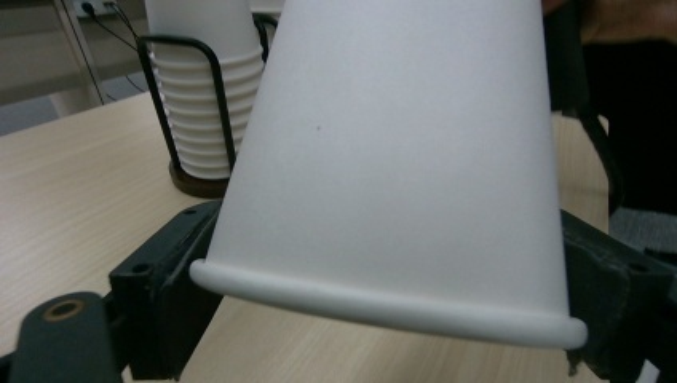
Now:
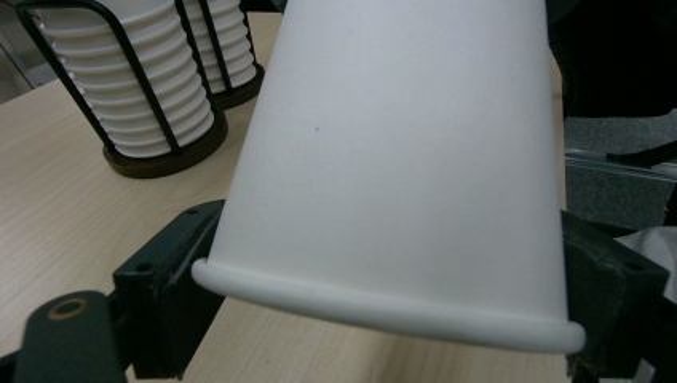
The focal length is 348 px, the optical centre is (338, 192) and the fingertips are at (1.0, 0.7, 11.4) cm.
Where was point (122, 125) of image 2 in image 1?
[193, 147]
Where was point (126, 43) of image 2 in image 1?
[219, 79]
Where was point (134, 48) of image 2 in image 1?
[224, 84]
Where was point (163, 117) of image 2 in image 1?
[232, 145]
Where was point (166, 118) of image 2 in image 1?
[234, 147]
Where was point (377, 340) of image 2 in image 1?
out of view
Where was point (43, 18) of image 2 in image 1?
[156, 50]
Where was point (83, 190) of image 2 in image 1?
[145, 199]
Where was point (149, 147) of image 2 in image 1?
[212, 170]
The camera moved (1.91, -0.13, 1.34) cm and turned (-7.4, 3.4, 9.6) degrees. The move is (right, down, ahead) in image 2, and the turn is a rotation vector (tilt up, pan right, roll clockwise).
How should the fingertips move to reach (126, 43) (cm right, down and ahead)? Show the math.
Match in image 1: (219, 79)
Lens distortion: small
Without the rotation = (219, 79) rotated by (7.4, -3.4, -9.6) degrees = (166, 49)
Shift in x = 166 − 126 = 40 px
Pixels from centre = 166 − 338 = -172 px
Depth = (focal length × move right − pixels from centre × move ahead) ÷ shift = (348 × 1.91 − (-172) × 1.34) ÷ 40 = (664.68 − (-230.48)) ÷ 40 = 895.16 ÷ 40 = 22.4 cm
Right of the camera ≈ -13.8 cm
Down from the camera ≈ -9.7 cm
Offset = (right, down, depth) − fingertips = (-13.8, -9.7, 22.4) − (1.0, 0.7, 11.4) = (-14.8, -10.4, 11.0) cm
Between the fingers? no
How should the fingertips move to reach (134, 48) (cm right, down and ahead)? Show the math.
Match in image 1: (224, 84)
Lens distortion: small
Without the rotation = (224, 84) rotated by (7.4, -3.4, -9.6) degrees = (173, 54)
Shift in x = 173 − 134 = 39 px
Pixels from centre = 173 − 338 = -165 px
Depth = (focal length × move right − pixels from centre × move ahead) ÷ shift = (348 × 1.91 − (-165) × 1.34) ÷ 39 = (664.68 − (-221.1)) ÷ 39 = 885.78 ÷ 39 = 22.7 cm
Right of the camera ≈ -13.5 cm
Down from the camera ≈ -9.5 cm
Offset = (right, down, depth) − fingertips = (-13.5, -9.5, 22.7) − (1.0, 0.7, 11.4) = (-14.5, -10.2, 11.3) cm
Between the fingers? no
